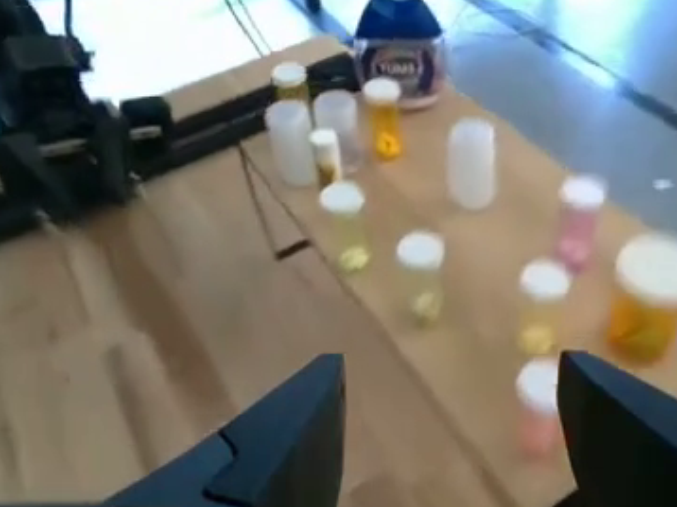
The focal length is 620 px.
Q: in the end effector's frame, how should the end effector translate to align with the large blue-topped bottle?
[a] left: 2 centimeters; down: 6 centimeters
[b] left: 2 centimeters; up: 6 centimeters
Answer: b
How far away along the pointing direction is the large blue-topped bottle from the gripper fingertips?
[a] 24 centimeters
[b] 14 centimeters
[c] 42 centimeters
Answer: c
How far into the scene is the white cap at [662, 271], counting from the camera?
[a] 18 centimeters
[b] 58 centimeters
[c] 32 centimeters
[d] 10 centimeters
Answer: c
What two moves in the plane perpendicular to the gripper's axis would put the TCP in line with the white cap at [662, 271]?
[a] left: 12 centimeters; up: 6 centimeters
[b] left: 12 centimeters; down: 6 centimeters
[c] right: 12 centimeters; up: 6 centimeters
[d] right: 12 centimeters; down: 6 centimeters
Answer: d
